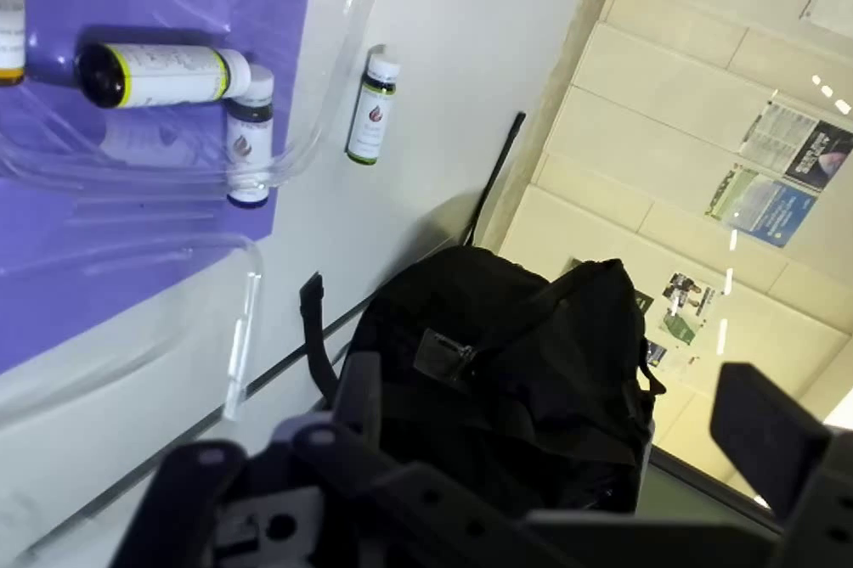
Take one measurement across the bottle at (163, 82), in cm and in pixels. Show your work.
Real size ≈ 2.4 cm
Edge pixels: (163, 45), (163, 104)
Size in the image = 104 - 45 = 59 px
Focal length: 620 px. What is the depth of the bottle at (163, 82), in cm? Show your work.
Depth = focal length * real size / size in the image = 620 * 2.4 / 59 = 25.2 cm
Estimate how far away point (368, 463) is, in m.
0.106
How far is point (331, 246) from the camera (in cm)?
55.1
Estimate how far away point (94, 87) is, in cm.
24.1
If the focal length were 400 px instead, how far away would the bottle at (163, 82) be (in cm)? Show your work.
Depth = focal length * real size / size in the image = 400 * 2.4 / 59 = 16.3 cm
